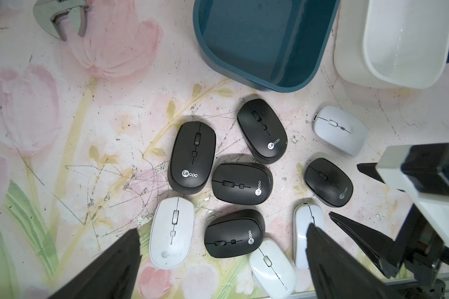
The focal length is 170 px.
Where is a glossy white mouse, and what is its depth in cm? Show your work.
Pixel: (274, 273)
Edges: (257, 282), (287, 258)
Size in pixels = √((287 - 257)² + (282 - 258)²) = 38 px
Actual size ≈ 6.0 cm
Distance = focal length × actual size / size in pixels = 170 × 6.0 / 38 = 26.8 cm
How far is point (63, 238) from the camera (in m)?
0.23
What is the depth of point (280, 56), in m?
0.27
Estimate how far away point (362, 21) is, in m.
0.24
